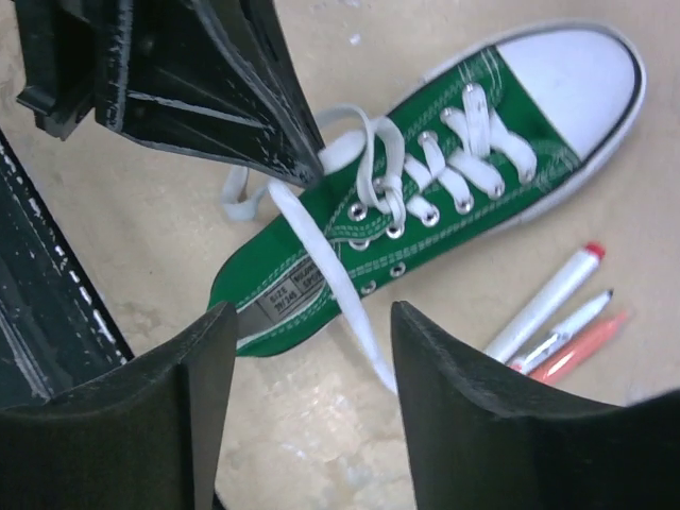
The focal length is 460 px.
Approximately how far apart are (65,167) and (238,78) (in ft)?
0.695

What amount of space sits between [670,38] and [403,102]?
147 millimetres

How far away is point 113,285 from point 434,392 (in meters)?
0.266

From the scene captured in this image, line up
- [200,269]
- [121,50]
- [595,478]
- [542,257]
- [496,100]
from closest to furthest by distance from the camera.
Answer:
[595,478], [121,50], [496,100], [542,257], [200,269]

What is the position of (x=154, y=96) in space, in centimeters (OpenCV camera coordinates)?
(-6.3, -5.4, 15.4)

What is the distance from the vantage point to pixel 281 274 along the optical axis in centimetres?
22.9

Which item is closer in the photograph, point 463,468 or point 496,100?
point 463,468

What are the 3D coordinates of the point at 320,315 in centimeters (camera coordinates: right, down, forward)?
(-1.0, 2.9, 22.3)

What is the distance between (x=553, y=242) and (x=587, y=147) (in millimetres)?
59

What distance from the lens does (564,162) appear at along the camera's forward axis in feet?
0.731

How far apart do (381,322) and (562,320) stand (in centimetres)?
10.0

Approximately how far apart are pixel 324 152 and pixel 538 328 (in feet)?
0.522

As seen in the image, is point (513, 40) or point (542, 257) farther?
point (542, 257)

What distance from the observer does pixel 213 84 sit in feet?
0.517

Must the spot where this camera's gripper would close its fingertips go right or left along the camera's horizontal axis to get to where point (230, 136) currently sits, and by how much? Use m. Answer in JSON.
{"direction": "left", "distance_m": 0.033}

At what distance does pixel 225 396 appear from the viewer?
12.7cm

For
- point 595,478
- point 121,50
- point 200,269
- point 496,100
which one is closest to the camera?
point 595,478

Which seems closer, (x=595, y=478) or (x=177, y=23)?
(x=595, y=478)

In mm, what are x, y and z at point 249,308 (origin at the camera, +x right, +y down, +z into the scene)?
(-45, 27, 226)

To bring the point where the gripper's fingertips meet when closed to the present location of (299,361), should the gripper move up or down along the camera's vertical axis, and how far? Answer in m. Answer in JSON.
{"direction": "down", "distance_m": 0.048}

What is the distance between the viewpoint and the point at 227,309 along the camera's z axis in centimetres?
13.2

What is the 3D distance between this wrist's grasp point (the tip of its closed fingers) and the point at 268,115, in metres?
0.071

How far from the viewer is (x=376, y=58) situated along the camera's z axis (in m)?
0.274

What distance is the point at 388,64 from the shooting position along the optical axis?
0.896ft

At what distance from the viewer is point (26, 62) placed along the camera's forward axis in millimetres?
133

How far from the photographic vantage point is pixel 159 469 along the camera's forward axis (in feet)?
0.244

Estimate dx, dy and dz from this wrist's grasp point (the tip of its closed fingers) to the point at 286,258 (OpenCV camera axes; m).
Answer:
(-0.018, -0.016, 0.082)
